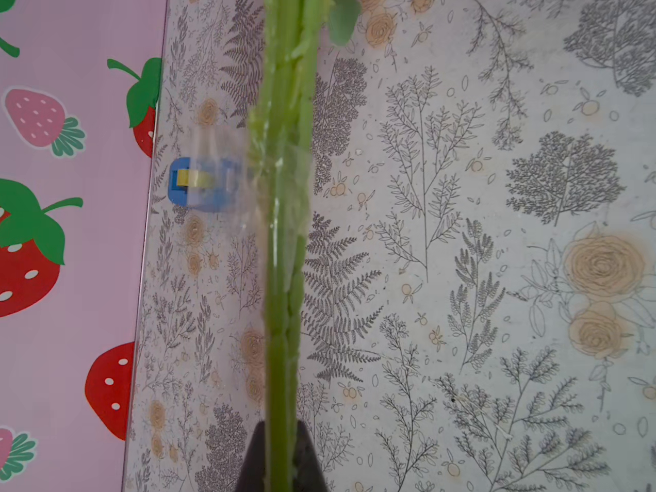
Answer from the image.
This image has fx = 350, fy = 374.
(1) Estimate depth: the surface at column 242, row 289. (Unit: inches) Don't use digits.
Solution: Sixteen inches.
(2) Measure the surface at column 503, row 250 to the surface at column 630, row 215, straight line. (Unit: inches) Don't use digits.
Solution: Three inches.
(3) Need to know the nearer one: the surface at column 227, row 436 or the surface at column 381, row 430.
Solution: The surface at column 381, row 430.
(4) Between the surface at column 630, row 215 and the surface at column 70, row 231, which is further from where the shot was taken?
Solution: The surface at column 70, row 231.
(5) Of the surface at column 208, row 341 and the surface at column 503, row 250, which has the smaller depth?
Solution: The surface at column 503, row 250.
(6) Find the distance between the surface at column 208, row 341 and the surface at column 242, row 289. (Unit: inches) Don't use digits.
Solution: Four inches.
